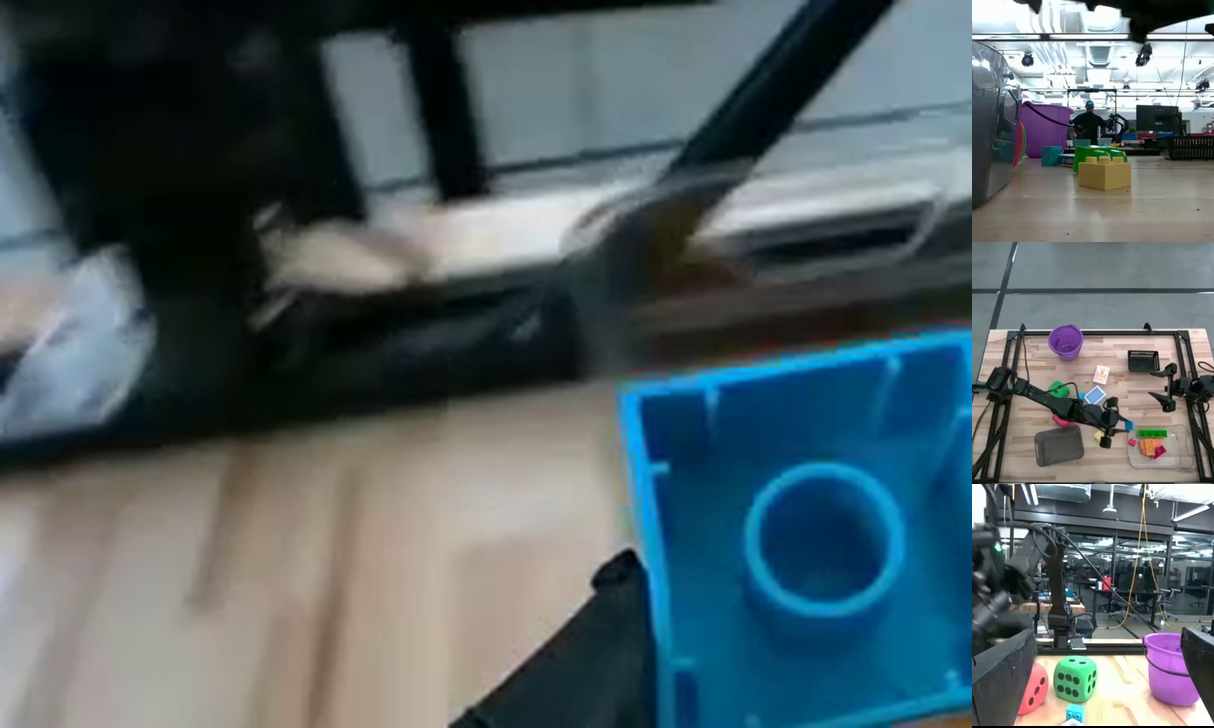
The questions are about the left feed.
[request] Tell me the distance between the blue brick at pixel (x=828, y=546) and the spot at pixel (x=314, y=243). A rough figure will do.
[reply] Approximately 19 inches.
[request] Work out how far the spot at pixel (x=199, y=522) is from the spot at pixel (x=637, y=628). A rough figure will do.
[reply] Looks like 14 inches.
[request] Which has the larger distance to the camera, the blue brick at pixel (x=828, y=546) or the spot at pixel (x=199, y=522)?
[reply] The spot at pixel (x=199, y=522), I'd say.
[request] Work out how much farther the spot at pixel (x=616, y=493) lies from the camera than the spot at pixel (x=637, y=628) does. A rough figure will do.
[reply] Close to 12 inches.
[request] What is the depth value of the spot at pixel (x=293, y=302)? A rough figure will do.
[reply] Around 19 inches.
